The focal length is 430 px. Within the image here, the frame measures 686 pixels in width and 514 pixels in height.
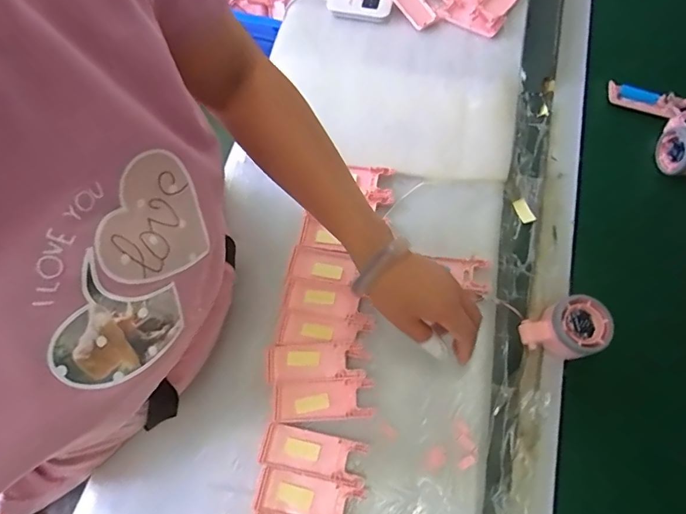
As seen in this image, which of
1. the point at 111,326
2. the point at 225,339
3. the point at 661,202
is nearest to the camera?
the point at 111,326

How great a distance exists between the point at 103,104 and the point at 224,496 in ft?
1.205

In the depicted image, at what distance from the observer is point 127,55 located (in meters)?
0.228

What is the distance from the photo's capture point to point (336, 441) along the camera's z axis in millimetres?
430

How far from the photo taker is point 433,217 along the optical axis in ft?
1.698

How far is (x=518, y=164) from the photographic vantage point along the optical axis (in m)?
0.532

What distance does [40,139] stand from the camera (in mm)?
204

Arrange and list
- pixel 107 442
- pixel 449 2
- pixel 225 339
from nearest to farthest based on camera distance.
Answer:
pixel 107 442
pixel 225 339
pixel 449 2

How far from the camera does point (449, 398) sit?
43.2 cm

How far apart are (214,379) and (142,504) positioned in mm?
131

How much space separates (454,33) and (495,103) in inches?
5.81

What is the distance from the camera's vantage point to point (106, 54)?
0.718 feet

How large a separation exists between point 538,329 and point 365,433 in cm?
20.2

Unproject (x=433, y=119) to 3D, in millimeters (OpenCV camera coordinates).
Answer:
(124, -185, 578)

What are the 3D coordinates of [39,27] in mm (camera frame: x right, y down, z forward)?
(-126, -96, 190)

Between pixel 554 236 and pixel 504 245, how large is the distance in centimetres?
5.8

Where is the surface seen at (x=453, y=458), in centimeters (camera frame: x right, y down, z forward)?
(10.8, 19.5, 41.3)

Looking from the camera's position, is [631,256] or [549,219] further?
[631,256]

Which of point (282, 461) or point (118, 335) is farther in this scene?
point (282, 461)

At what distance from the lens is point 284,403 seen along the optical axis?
44.8 centimetres

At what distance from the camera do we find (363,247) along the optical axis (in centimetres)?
38.9

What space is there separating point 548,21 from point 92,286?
67.9 centimetres

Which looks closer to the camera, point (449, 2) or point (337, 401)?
point (337, 401)
